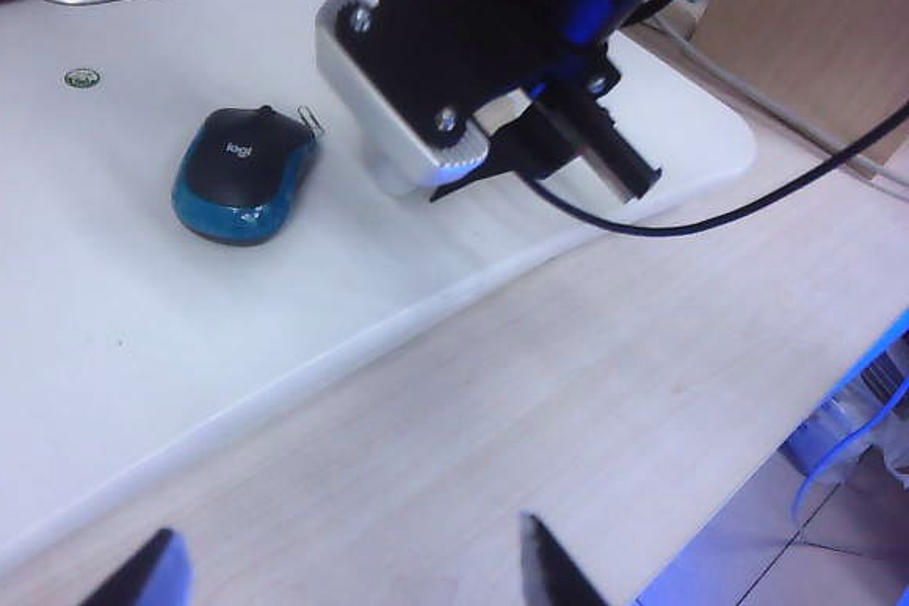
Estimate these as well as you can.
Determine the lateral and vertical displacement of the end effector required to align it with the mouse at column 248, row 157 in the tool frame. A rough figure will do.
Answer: left: 74 millimetres, down: 42 millimetres
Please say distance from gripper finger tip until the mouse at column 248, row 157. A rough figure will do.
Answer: around 264 millimetres
